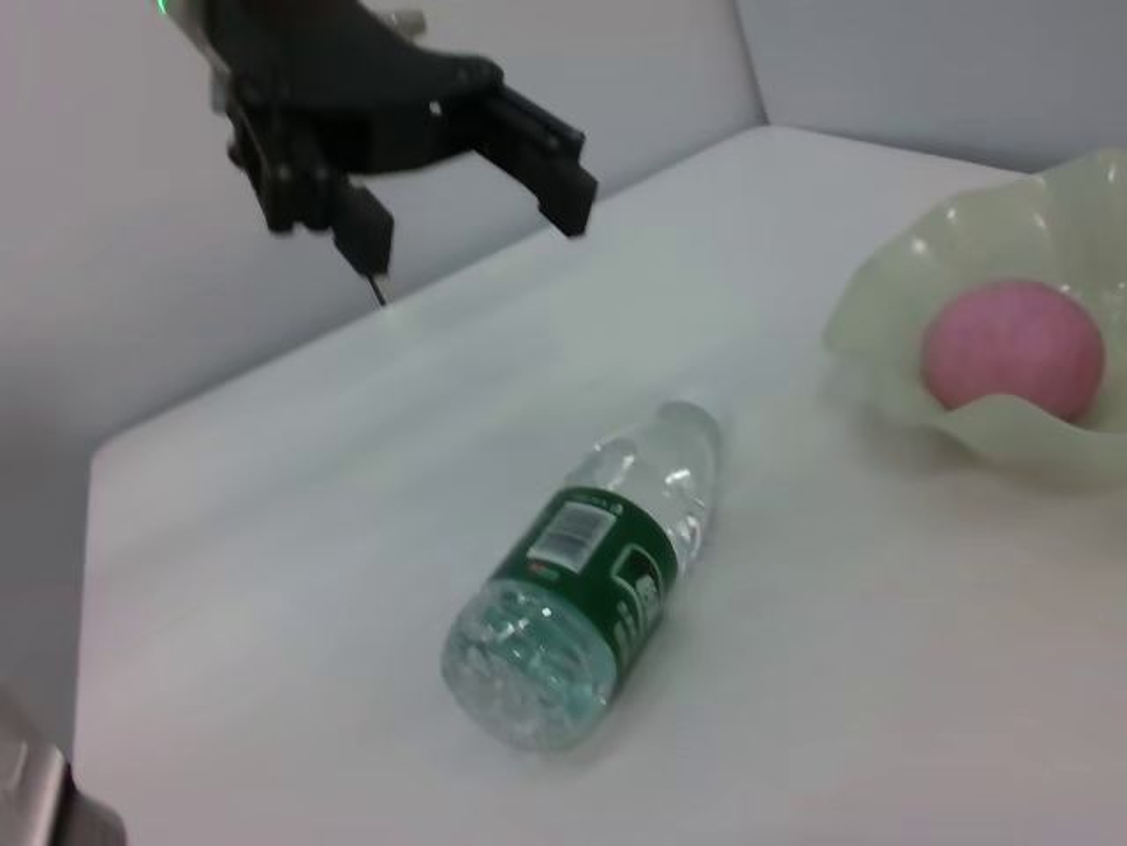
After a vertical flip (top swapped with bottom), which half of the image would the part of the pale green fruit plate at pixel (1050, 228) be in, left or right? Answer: right
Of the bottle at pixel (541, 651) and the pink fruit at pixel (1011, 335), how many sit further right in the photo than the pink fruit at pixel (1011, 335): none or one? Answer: none
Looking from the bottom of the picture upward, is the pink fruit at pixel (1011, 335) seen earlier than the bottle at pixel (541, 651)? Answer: no
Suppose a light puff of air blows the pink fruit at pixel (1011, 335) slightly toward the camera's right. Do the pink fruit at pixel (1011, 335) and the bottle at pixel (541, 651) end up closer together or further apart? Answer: further apart
